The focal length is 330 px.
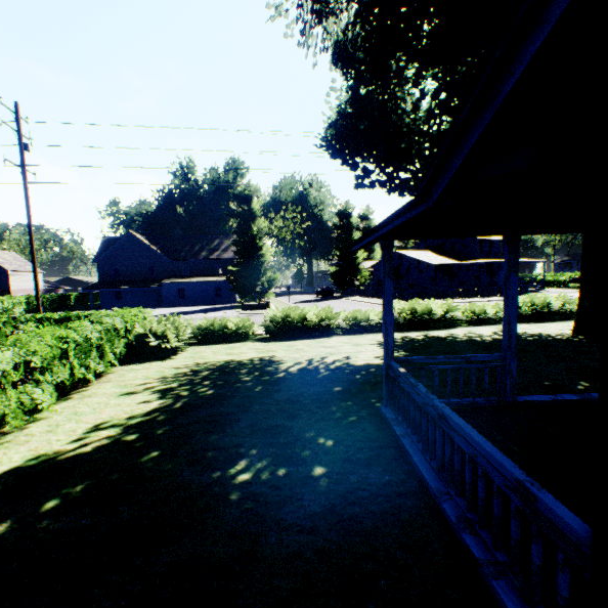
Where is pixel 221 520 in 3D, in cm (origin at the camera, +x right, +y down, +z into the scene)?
(-101, 264, 392)

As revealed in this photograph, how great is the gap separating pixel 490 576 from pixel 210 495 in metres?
3.31

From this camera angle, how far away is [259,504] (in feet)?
13.8

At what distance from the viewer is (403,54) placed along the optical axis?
40.2 feet

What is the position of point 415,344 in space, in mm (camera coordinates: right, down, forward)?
(4695, 1725, 13933)

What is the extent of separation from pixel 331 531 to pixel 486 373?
486 cm

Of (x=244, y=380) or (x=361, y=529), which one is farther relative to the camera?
(x=244, y=380)

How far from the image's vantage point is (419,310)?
698 inches

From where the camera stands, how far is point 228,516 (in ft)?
13.1

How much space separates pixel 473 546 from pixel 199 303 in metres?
46.5

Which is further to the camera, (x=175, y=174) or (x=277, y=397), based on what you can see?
(x=175, y=174)

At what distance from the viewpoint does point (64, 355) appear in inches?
388

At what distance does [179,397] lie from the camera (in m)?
8.34

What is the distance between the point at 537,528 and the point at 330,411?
15.7ft

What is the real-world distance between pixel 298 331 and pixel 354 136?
938cm

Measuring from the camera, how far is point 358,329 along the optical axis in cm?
1755

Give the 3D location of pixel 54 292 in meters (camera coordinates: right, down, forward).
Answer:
(-56.54, -2.62, 73.24)

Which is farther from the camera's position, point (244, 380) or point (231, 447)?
point (244, 380)

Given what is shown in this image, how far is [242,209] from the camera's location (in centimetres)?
4245

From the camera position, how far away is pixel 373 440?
19.0ft

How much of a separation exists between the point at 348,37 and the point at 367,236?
38.5 feet

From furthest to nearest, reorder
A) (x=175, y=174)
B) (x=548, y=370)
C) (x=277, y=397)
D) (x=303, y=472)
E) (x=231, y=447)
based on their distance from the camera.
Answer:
(x=175, y=174)
(x=548, y=370)
(x=277, y=397)
(x=231, y=447)
(x=303, y=472)

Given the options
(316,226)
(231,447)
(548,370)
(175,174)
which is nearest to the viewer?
(231,447)
